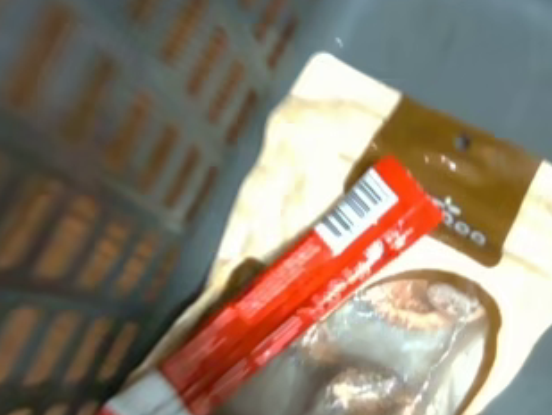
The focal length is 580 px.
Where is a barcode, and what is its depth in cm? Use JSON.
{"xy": [365, 204], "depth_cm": 22.9}
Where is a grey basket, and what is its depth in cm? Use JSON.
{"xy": [8, 111], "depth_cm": 12.6}
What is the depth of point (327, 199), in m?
0.24
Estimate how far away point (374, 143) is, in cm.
25.0
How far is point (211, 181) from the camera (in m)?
0.24
